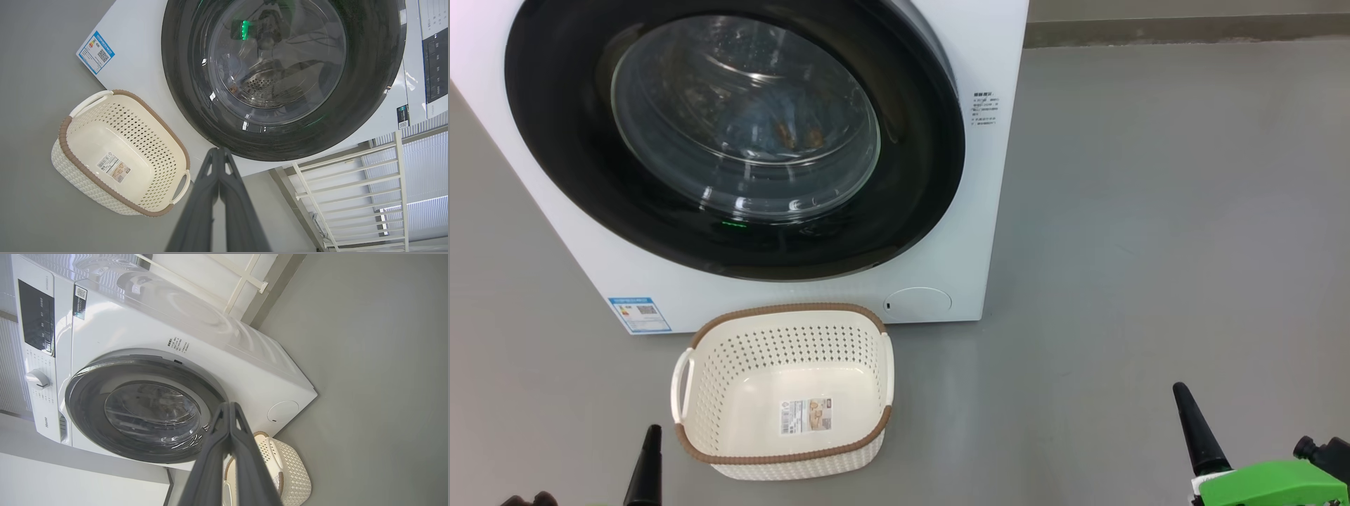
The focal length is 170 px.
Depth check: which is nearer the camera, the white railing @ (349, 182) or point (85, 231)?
It looks like point (85, 231) is nearer.
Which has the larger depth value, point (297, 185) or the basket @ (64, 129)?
point (297, 185)
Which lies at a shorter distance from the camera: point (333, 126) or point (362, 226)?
Point (333, 126), it seems.
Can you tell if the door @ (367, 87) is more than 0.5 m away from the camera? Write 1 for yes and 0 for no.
0
